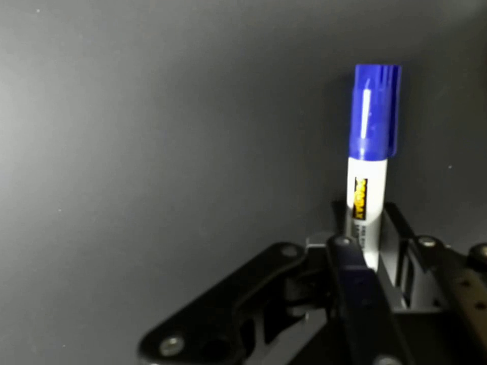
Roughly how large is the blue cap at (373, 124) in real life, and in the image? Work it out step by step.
Real size ≈ 3.7 cm
Opposite edges: (372, 160), (377, 64)
Size in pixels = sqrt((377 - 372)^2 + (160 - 64)^2) = 96 px
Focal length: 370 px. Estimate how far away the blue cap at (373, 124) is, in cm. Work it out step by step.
Distance = focal length * real size / size in pixels = 370 * 3.7 / 96 = 14.3 cm
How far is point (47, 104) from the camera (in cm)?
14.9
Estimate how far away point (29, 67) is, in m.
0.14
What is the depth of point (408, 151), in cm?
17.5
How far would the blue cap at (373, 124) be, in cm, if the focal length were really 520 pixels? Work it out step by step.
Distance = focal length * real size / size in pixels = 520 * 3.7 / 96 = 20.0 cm
